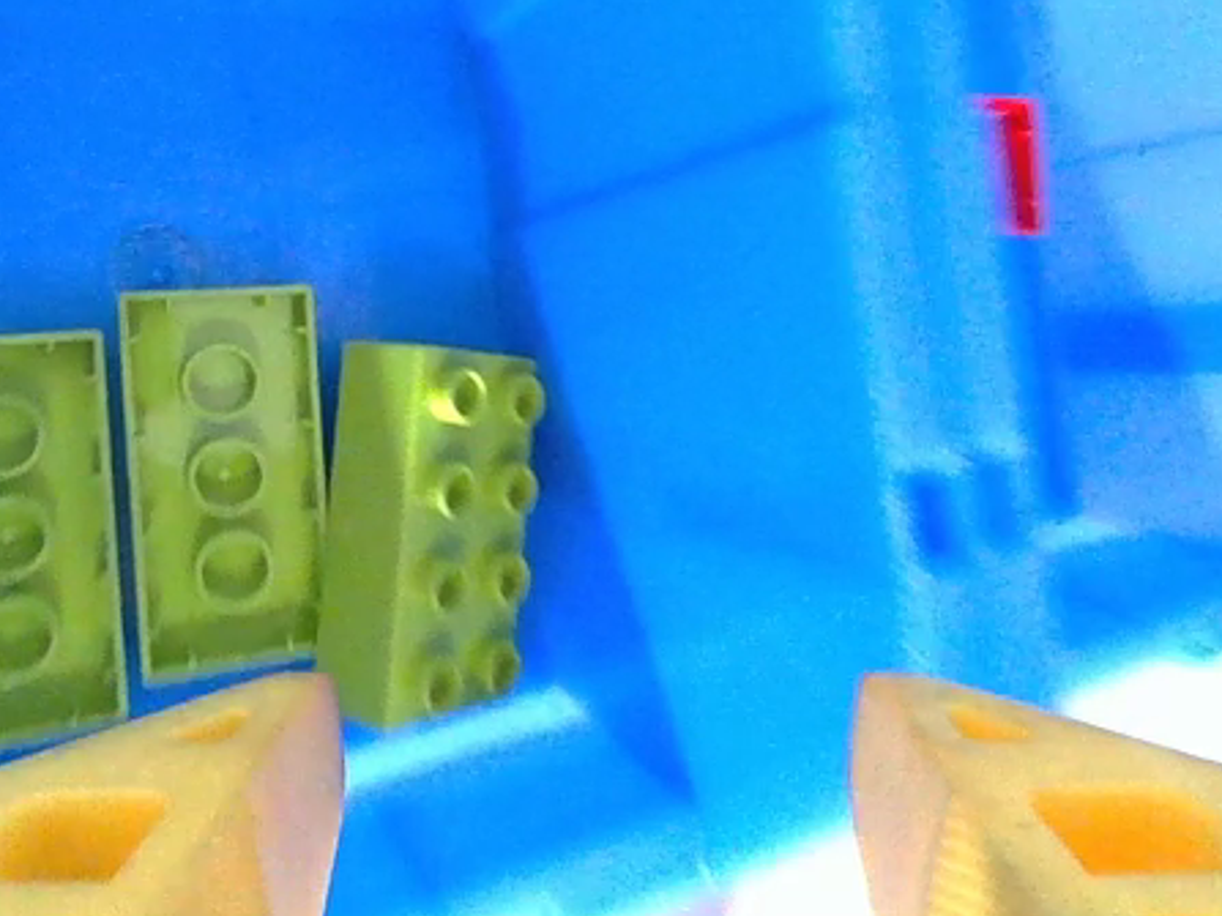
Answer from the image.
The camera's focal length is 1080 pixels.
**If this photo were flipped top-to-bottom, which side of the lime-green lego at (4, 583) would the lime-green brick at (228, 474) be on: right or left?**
Right.

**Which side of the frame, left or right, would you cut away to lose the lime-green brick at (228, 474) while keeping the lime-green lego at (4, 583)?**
Right.

